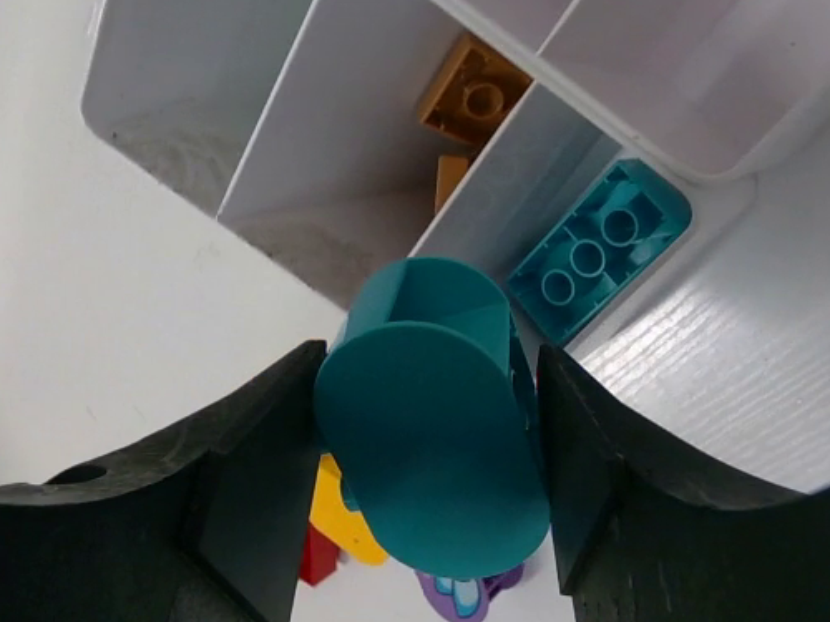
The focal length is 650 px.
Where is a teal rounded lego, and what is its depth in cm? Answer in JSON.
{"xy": [430, 425], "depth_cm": 12.2}
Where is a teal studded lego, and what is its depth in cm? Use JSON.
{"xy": [601, 251], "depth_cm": 22.1}
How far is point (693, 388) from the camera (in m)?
0.237
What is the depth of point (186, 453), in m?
0.085
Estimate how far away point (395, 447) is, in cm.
12.5
